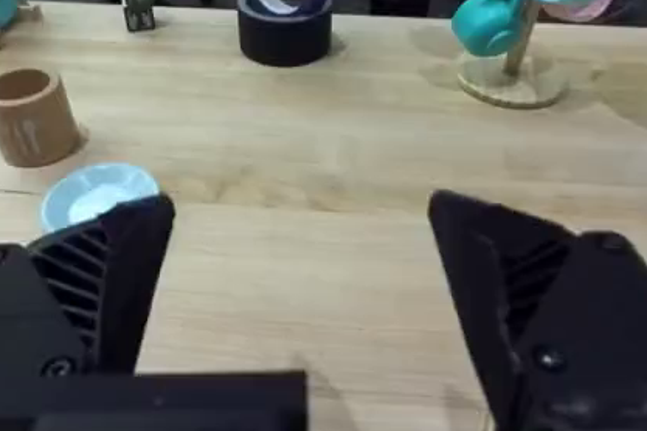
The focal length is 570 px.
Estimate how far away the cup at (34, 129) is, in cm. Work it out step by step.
Physical span ≈ 7.7 cm
Endpoints: (14, 71), (47, 164)
Span in pixels = √((47 - 14)² + (164 - 71)²) = 99 px
Depth = focal length · physical span / span in pixels = 570 · 7.7 / 99 = 44.3 cm
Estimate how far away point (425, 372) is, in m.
0.31
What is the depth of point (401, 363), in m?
0.31
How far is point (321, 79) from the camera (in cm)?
53.7
